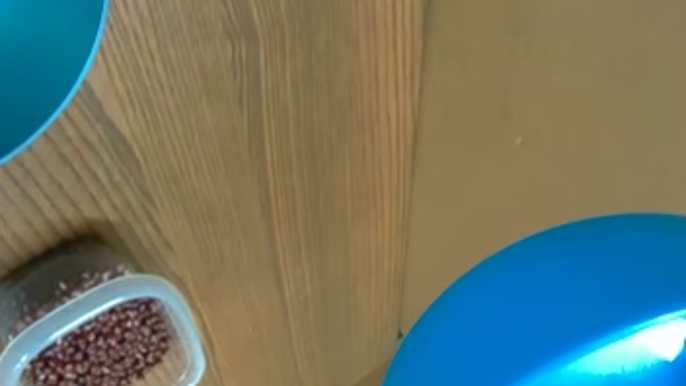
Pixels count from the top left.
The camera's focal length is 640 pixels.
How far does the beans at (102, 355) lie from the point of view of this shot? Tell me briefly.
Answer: 44.5 cm, roughly.
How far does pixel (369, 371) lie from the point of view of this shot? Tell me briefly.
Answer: 93.5 cm, roughly.
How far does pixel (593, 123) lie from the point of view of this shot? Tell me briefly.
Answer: 43.9 cm, roughly.
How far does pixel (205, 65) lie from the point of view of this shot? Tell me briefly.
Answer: 41.6 cm, roughly.
